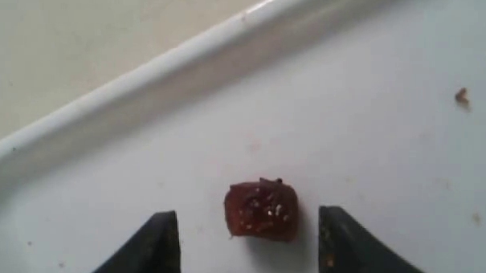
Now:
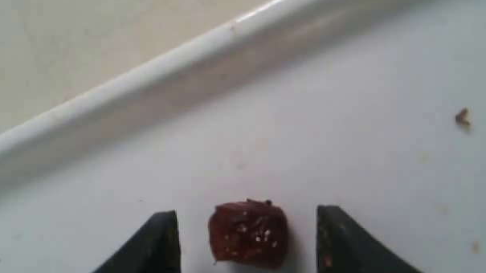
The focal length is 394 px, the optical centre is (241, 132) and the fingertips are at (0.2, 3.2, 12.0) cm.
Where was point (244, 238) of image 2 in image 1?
[257, 212]
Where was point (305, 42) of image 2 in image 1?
[311, 30]
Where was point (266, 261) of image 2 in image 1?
[278, 234]
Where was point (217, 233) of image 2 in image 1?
[232, 209]
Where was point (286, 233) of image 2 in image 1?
[296, 209]
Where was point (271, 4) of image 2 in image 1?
out of view
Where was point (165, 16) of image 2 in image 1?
[180, 10]
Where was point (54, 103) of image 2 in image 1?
[78, 94]
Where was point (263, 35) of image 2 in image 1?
[271, 25]
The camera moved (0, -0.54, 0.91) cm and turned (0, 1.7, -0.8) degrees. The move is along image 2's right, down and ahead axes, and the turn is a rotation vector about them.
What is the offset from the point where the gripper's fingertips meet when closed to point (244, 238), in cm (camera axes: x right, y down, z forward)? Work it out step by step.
Match in image 1: (257, 212)
Lens distortion: small
With the camera's turn undone = (257, 212) rotated by (0, -1.7, 0.8) degrees = (244, 212)
Disparity in y = 212 - 238 = -26 px
Pixels from centre = 212 - 132 = 80 px
Depth = (focal length * move down - pixels from centre * move ahead) / disparity = (394 * (-0.54) - 80 * 0.91) / (-26) = (-212.76 - 72.8) / (-26) = -285.56 / (-26) = 11.0 cm
Right of the camera = (x - centre x) * depth / focal length = (244 - 241) * 11.0 / 394 = 0.1 cm
Down from the camera = (y - centre y) * depth / focal length = (238 - 132) * 11.0 / 394 = 3.0 cm
Offset = (right, down, depth) - fingertips = (0.1, 3.0, 11.0) - (0.2, 3.2, 12.0) = (-0.1, -0.2, -1.0) cm
Would the fingertips close on that exact spot? yes
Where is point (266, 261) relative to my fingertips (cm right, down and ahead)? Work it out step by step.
Match in image 1: (278, 234)
Lens distortion: small
With the camera's turn undone = (278, 234) rotated by (0, -1.7, 0.8) degrees = (265, 234)
Disparity in y = 234 - 261 = -27 px
Pixels from centre = 234 - 132 = 102 px
Depth = (focal length * move down - pixels from centre * move ahead) / disparity = (394 * (-0.54) - 102 * 0.91) / (-27) = (-212.76 - 92.82) / (-27) = -305.58 / (-27) = 11.3 cm
Right of the camera = (x - centre x) * depth / focal length = (266 - 241) * 11.3 / 394 = 0.7 cm
Down from the camera = (y - centre y) * depth / focal length = (261 - 132) * 11.3 / 394 = 3.7 cm
Offset = (right, down, depth) - fingertips = (0.7, 3.7, 11.3) - (0.2, 3.2, 12.0) = (0.5, 0.5, -0.7) cm
Would the fingertips close on that exact spot? yes
